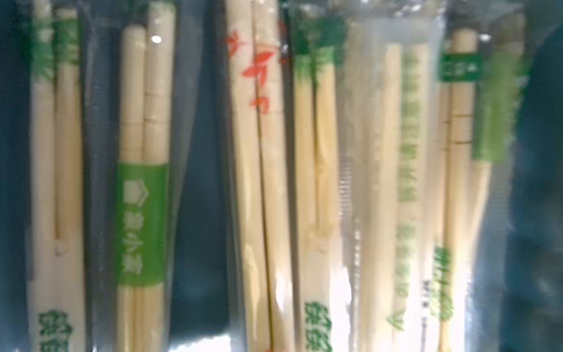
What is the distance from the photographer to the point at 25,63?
8.7cm

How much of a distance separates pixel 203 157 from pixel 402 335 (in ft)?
0.20

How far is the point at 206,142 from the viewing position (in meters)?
0.10

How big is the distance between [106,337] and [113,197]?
0.107ft

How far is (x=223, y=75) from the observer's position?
93mm

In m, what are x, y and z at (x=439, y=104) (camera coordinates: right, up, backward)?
(0.035, 0.015, -0.098)

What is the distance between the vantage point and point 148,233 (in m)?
0.10

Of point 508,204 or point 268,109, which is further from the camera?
point 508,204

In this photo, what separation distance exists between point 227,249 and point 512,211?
7.5 cm

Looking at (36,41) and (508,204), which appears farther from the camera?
(508,204)

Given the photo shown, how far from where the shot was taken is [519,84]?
0.335 ft

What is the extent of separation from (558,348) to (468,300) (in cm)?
2.3

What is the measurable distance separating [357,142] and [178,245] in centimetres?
4.8

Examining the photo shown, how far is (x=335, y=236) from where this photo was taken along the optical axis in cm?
10.2

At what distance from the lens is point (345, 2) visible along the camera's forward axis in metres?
0.09

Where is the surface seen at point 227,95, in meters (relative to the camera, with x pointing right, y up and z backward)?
(-0.012, 0.017, -0.094)

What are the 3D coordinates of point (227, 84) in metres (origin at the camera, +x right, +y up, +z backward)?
(-0.012, 0.019, -0.094)

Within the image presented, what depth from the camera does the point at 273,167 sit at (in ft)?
0.32

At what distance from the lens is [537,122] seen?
10.6 cm

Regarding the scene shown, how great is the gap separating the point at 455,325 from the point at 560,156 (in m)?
0.05
